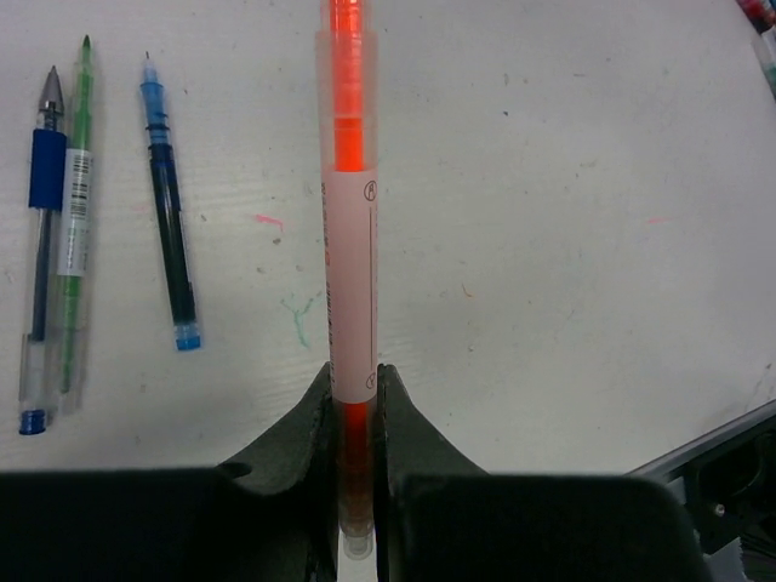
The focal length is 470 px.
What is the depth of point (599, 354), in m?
0.316
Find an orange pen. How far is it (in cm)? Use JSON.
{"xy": [346, 43], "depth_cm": 6.9}
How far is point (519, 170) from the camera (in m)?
0.285
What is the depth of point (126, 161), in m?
0.192
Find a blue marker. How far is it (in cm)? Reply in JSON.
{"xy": [160, 150], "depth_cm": 19.1}
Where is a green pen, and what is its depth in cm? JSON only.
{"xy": [66, 364], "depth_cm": 17.8}
